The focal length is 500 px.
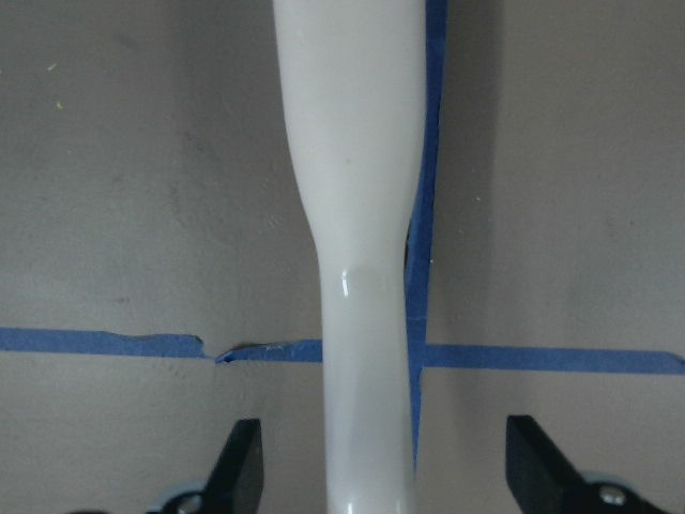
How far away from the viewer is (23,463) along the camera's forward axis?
0.213 metres

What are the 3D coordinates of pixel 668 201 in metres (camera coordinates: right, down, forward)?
(0.120, -0.021, 0.184)

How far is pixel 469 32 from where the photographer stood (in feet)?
0.564

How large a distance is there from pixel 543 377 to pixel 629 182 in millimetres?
82

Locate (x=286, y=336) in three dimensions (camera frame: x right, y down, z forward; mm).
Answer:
(-23, 31, 198)

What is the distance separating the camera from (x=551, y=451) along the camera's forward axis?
127mm

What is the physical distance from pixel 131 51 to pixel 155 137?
30mm

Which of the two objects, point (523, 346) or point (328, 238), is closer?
point (328, 238)

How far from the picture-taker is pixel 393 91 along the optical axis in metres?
0.125

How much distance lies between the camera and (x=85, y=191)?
18.7cm

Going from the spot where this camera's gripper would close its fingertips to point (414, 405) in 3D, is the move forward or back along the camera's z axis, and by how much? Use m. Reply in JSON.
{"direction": "forward", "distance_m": 0.044}

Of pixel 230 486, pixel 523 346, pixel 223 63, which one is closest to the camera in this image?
pixel 230 486

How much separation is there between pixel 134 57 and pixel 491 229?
14.4cm

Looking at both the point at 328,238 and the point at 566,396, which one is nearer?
the point at 328,238

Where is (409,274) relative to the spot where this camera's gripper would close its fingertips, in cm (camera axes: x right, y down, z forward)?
(1.3, -5.2, 3.1)

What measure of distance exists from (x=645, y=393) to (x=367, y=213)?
0.500 feet

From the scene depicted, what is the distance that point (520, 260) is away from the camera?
190 millimetres

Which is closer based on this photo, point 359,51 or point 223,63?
point 359,51

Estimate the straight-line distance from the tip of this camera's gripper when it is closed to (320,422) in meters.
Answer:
0.052

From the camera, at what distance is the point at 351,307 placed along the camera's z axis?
13.2cm

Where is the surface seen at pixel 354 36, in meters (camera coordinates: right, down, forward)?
(0.003, -0.054, 0.121)

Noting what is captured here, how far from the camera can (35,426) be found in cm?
20.9

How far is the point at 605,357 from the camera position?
19.8 centimetres

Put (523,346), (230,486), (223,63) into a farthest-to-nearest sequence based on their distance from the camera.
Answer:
(523,346)
(223,63)
(230,486)

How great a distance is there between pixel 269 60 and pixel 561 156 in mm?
111

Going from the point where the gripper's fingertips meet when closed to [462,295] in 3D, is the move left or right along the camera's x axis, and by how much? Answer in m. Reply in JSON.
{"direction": "right", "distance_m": 0.034}

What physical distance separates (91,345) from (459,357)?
14.8 centimetres
